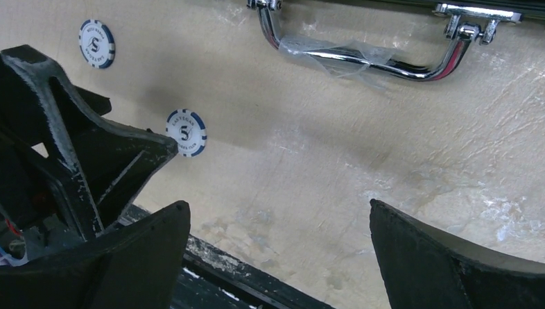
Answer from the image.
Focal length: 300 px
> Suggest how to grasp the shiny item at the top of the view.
Grip the middle of its bar firmly.
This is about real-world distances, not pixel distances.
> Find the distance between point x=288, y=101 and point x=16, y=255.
47.7 centimetres.
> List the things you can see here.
Two poker chips, a chrome handle with clear plastic on it, a black angular object and black gripper fingers are in view.
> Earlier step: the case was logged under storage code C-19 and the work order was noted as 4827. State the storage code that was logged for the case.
C-19
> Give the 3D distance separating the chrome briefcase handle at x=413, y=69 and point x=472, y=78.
3.2 centimetres.
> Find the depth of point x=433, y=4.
13.3 centimetres.
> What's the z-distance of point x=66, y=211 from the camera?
15.1 centimetres.
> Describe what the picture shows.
A gripper's black fingers are over a worn beige surface with two blue-and-white poker chips, a black angular object on the left and a chrome handle at the top.
